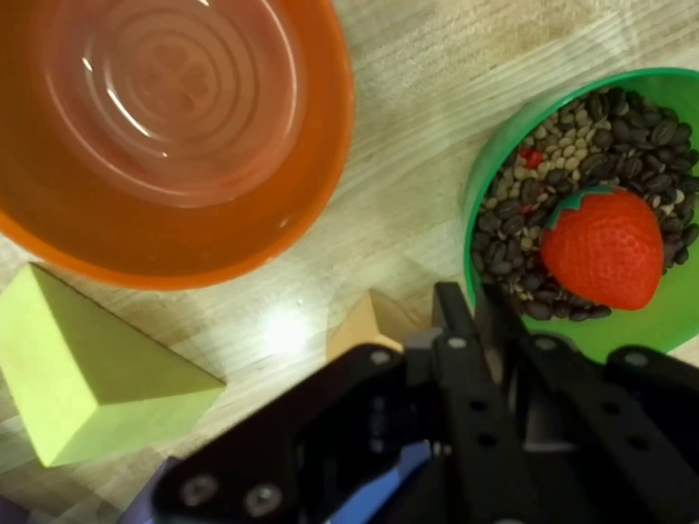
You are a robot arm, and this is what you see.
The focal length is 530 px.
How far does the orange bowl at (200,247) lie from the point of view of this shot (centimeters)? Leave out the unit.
19.2
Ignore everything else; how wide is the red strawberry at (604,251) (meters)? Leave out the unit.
0.044
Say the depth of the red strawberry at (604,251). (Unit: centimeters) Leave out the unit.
19.7
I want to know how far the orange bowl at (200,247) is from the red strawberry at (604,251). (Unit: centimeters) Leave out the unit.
14.7
